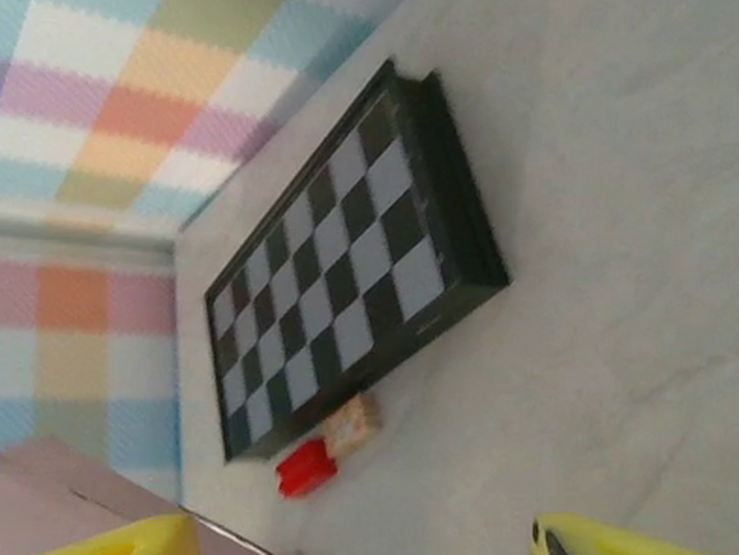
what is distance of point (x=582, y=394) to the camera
I'd estimate 40.5 cm.
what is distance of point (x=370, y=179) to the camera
I'd estimate 52.3 cm.
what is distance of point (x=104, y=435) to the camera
I'd estimate 90.2 cm.
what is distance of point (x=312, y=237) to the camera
I'd estimate 58.3 cm.
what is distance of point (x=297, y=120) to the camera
I'd estimate 71.3 cm.
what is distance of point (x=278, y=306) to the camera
I'd estimate 62.3 cm.
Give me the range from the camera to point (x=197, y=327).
I'd estimate 88.6 cm.
